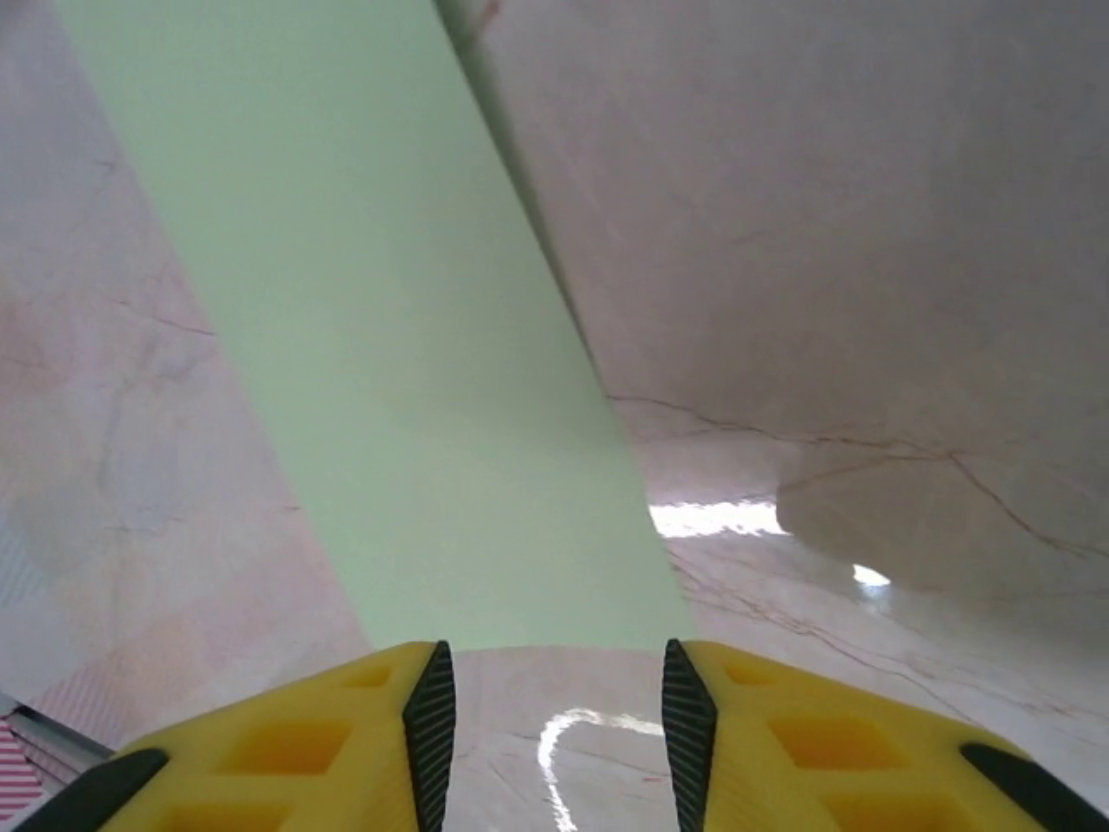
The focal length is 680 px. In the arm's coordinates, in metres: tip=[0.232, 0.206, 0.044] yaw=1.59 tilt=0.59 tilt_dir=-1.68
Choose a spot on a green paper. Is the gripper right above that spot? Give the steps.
Green paper: at (305, 139)
Where the gripper would land: (664, 556)
Offset right in the image ≈ -0.078 m
Offset up in the image ≈ 0.069 m
Image right, in the arm's axes = (cos(yaw), sin(yaw)) = (cos(1.59), sin(1.59)) = (-0.019, 1.000)
Image up, in the arm's axes = (-sin(yaw), cos(yaw)) = (-1.000, -0.019)
Move = offset right × image right + offset up × image up = -0.078 × (-0.019, 1.000) + 0.069 × (-1.000, -0.019) = (-0.068, -0.079) m
Goal = tip + move = (0.232, 0.206) + (-0.068, -0.079) = (0.164, 0.127) m
Length of the move = √((-0.068)² + (-0.079)²) = 0.104 m
Lined up (within 0.02 m)? 0.104 ≥ 0.02, so no
